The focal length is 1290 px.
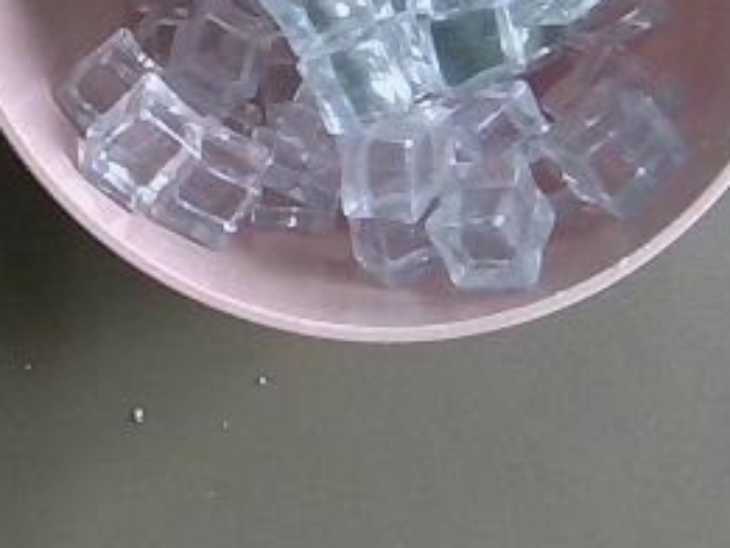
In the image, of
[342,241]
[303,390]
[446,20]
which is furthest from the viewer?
[303,390]

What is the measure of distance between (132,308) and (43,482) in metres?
0.056

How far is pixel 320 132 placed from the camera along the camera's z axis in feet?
1.031

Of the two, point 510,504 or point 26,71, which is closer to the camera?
point 26,71

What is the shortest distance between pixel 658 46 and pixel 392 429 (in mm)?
130

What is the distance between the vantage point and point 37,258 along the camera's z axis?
36.9 centimetres

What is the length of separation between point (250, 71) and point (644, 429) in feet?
0.531

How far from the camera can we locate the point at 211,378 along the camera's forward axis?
1.239 ft

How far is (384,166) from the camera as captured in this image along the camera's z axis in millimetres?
306

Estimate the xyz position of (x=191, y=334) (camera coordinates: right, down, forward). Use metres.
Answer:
(-0.050, 0.018, 0.376)

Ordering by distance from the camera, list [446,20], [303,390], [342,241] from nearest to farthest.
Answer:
[446,20], [342,241], [303,390]

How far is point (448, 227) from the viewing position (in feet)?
0.983

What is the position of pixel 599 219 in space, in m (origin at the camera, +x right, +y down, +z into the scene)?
(0.054, -0.013, 0.313)

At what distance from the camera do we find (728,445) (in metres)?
0.400

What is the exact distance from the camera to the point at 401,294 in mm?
315

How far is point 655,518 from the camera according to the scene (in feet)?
1.304

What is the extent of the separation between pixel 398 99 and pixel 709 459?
0.533ft

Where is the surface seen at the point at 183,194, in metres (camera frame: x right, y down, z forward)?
(-0.044, -0.019, 0.314)

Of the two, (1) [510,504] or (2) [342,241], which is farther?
(1) [510,504]

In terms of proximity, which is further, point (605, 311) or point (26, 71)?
point (605, 311)

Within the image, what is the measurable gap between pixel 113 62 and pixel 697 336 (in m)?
0.190

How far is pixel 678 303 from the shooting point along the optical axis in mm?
396

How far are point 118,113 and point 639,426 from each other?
182 mm
